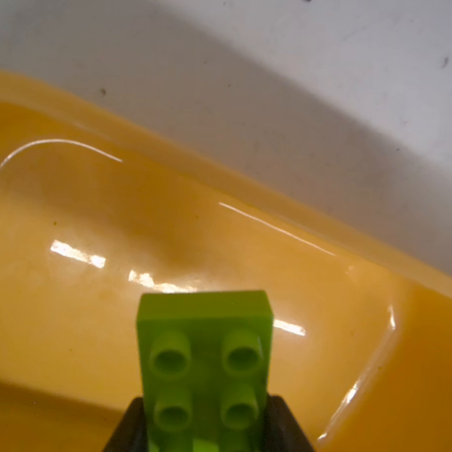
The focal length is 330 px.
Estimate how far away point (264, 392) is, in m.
0.083
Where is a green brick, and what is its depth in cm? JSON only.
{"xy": [203, 340], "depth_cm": 7.8}
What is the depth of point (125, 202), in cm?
14.1
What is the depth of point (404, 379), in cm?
16.6
